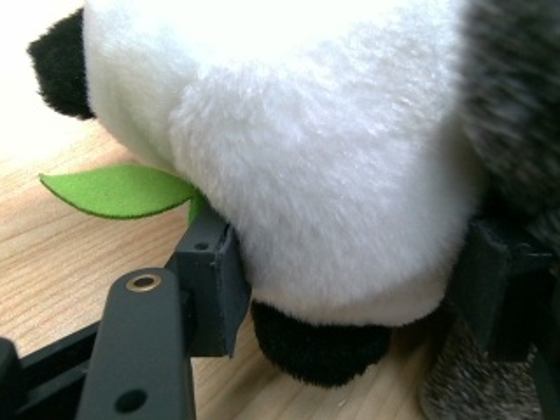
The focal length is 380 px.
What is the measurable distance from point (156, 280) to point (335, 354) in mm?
48

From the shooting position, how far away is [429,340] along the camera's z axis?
142mm

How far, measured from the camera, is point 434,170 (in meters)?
0.073

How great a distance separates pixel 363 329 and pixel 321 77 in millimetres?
60

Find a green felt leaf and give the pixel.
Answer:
(118, 189)

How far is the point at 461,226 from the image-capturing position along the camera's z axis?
0.078m

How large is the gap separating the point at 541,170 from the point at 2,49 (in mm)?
223

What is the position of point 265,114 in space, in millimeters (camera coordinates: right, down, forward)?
(-3, -18, 74)

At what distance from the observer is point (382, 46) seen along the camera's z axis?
70mm

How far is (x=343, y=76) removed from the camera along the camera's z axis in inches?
2.81

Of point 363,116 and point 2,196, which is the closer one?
point 363,116

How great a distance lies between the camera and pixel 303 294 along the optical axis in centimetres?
8.2

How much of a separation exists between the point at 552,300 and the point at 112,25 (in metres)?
0.112

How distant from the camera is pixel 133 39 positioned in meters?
0.093

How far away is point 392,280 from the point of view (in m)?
0.078

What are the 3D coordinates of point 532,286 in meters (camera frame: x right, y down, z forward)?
(0.045, 0.014, 0.065)

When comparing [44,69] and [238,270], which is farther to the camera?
[44,69]

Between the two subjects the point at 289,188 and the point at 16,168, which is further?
the point at 16,168
